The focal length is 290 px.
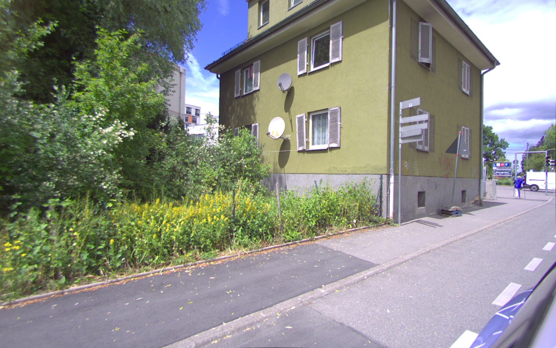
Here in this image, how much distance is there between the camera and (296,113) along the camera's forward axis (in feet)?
36.2

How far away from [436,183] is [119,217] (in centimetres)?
1016

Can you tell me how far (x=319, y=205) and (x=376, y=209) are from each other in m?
2.16

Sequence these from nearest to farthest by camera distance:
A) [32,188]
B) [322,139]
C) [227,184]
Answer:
[32,188] → [227,184] → [322,139]

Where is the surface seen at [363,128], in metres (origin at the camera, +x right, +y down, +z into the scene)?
(2.74, -1.23, 8.77)

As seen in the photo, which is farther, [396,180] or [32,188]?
[396,180]

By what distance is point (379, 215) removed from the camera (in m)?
8.07

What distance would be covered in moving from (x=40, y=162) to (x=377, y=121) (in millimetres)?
7951

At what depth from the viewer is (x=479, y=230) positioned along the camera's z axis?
7.89 metres

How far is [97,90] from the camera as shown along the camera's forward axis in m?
4.96

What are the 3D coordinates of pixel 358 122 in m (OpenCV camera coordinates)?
(2.61, -1.43, 8.92)

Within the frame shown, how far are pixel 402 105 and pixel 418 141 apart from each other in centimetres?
185

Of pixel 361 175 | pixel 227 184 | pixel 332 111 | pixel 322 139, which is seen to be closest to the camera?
pixel 227 184

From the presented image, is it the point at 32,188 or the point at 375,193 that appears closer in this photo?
the point at 32,188

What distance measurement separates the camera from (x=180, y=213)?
4.85 metres

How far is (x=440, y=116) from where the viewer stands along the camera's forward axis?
10.6m

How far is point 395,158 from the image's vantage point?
8.42m

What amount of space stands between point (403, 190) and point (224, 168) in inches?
213

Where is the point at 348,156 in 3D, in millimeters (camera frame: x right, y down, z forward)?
(2382, -435, 9173)

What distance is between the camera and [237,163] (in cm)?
835

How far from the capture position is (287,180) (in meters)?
11.3

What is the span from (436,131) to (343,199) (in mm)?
5375

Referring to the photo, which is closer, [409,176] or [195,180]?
[195,180]
